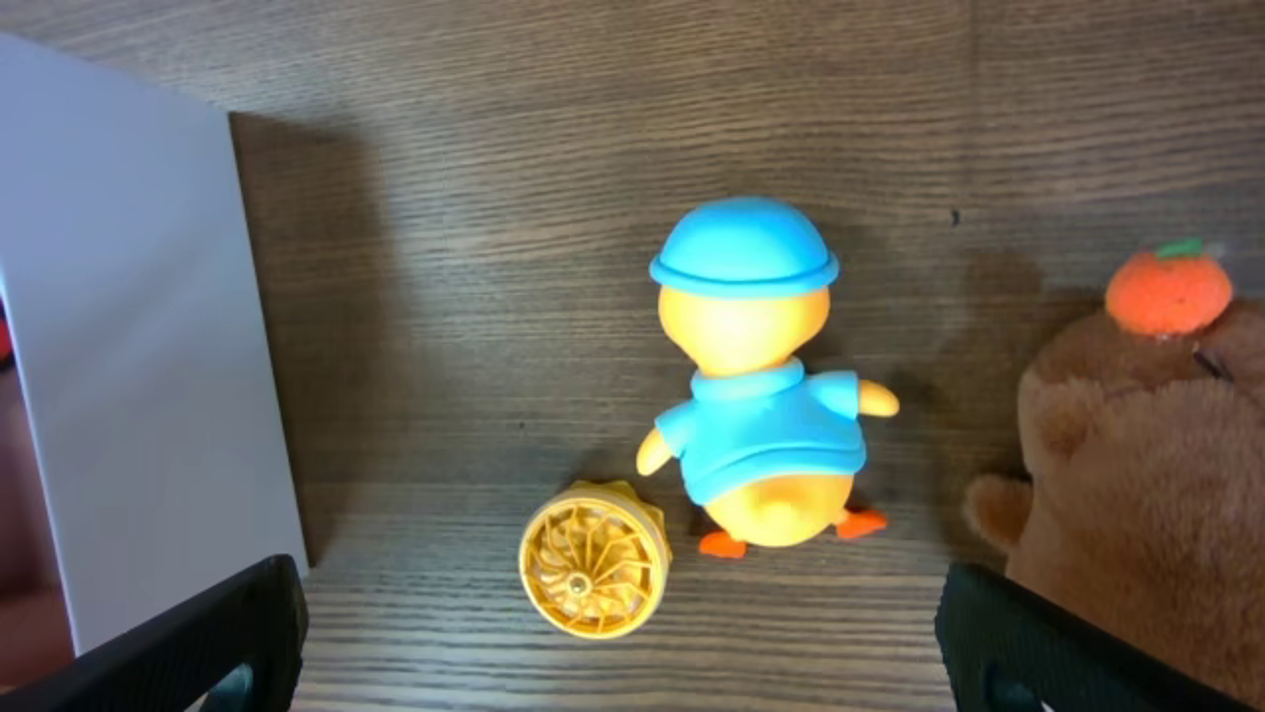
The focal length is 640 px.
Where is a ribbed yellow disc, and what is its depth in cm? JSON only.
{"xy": [590, 564], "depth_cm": 21.3}
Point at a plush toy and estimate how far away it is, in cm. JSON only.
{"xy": [1159, 475], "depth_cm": 14.1}
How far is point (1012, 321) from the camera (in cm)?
20.3
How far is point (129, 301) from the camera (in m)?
0.198
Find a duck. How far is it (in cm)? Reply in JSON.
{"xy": [761, 376], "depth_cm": 18.5}
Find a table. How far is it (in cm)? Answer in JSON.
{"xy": [495, 198], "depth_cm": 23.3}
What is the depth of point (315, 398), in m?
0.256
